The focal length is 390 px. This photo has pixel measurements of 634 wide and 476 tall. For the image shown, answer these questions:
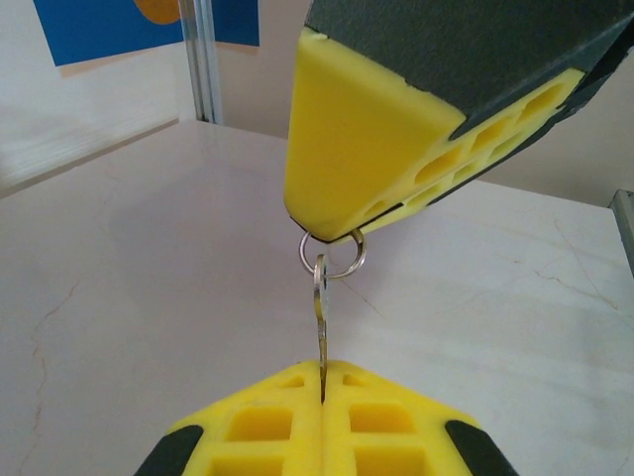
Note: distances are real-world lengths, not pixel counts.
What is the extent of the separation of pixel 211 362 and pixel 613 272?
40.9 centimetres

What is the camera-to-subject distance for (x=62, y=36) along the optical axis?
0.52 metres

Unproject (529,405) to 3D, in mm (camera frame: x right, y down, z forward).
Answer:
(152, 120, 276)

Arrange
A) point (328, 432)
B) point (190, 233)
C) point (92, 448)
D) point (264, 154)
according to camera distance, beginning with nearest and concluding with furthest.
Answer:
point (328, 432) → point (92, 448) → point (190, 233) → point (264, 154)

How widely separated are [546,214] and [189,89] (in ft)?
2.14

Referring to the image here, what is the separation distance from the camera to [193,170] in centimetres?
56.2

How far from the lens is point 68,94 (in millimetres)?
548

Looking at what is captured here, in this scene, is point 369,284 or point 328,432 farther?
point 369,284

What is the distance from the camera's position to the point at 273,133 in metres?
0.77

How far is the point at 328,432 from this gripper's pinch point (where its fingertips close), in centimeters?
3.3

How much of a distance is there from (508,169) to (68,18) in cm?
67.3

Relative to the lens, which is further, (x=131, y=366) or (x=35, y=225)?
(x=35, y=225)

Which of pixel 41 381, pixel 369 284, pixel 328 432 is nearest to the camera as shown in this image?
pixel 328 432

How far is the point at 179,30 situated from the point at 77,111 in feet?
0.82

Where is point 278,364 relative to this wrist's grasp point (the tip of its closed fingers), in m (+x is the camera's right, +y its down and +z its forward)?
(-0.031, 0.062, 0.204)

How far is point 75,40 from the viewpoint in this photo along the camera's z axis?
53.8 cm

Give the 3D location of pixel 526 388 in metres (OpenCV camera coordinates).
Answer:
(0.156, 0.112, 0.288)

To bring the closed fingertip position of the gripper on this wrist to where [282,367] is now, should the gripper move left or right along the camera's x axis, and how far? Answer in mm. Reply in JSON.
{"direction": "left", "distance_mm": 28}

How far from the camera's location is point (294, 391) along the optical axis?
75 mm

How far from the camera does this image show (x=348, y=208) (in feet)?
0.26

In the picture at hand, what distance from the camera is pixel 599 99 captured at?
52.0cm

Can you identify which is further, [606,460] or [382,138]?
[606,460]

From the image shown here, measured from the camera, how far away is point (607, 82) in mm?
509

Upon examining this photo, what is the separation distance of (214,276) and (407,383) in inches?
7.95

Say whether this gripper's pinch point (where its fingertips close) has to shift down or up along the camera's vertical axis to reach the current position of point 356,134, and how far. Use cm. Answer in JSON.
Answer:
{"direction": "up", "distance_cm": 5.3}

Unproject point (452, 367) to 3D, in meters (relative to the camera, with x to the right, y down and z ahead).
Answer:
(0.104, 0.101, 0.301)
